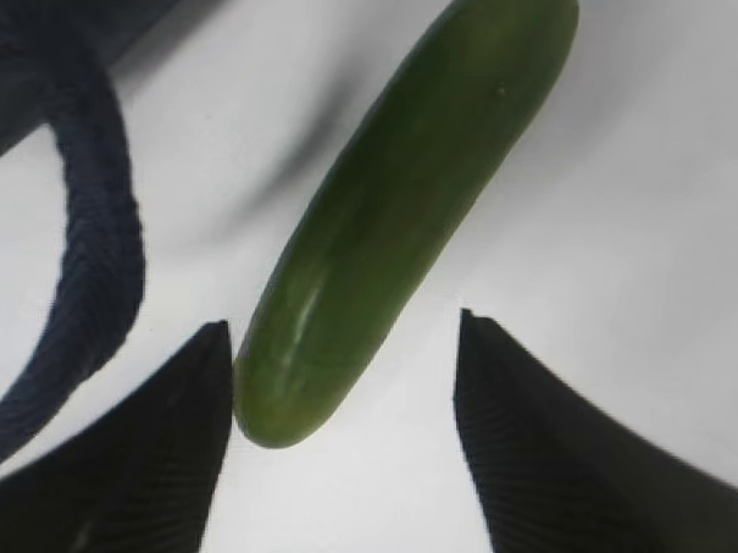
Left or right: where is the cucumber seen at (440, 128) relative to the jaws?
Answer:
Right
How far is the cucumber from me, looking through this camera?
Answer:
16.8cm
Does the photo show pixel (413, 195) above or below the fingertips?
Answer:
Above
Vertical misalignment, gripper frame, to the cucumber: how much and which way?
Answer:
3.1cm up
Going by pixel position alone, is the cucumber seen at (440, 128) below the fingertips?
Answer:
No
